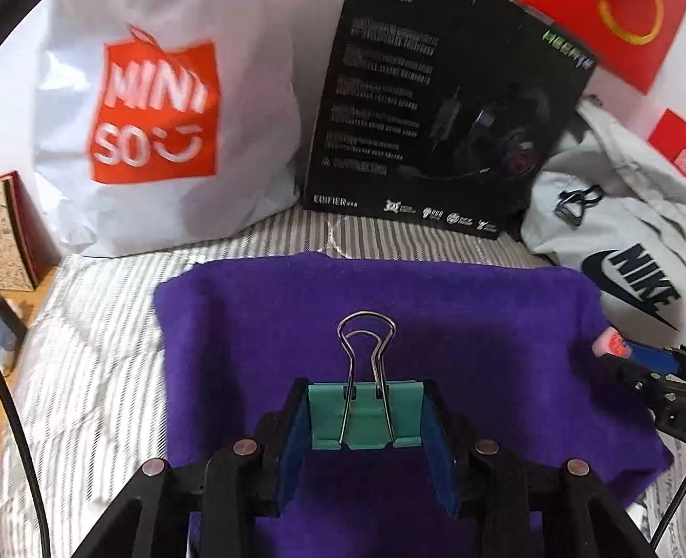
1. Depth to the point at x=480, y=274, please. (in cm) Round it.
22 cm
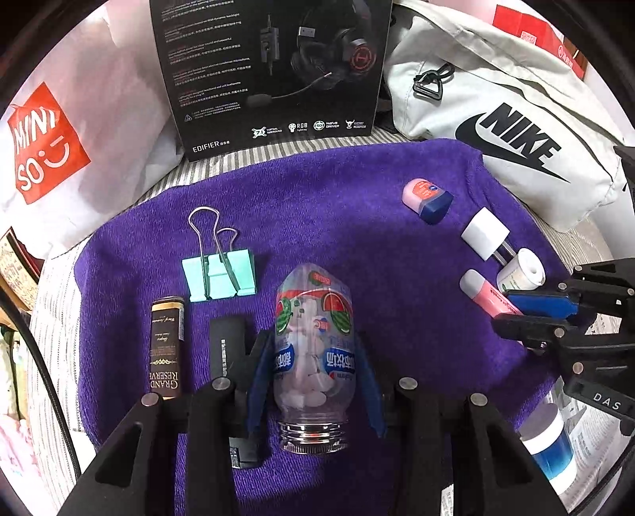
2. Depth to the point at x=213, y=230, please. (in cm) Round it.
16 cm
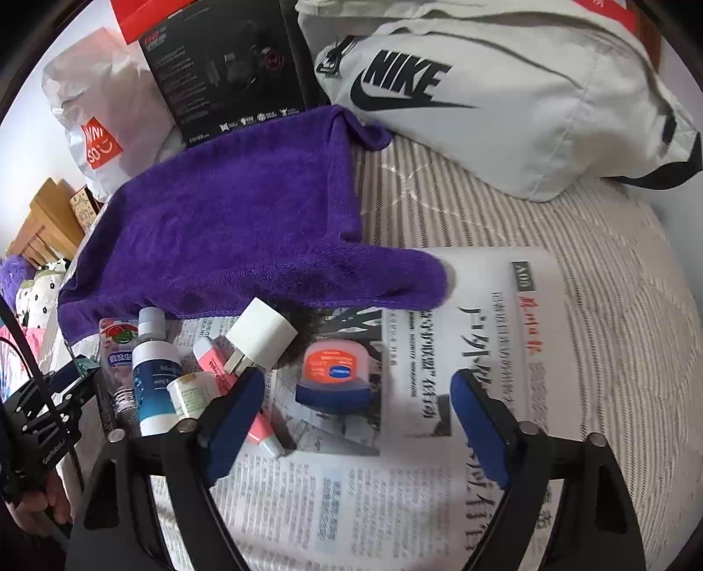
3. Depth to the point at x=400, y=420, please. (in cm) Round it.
13 cm
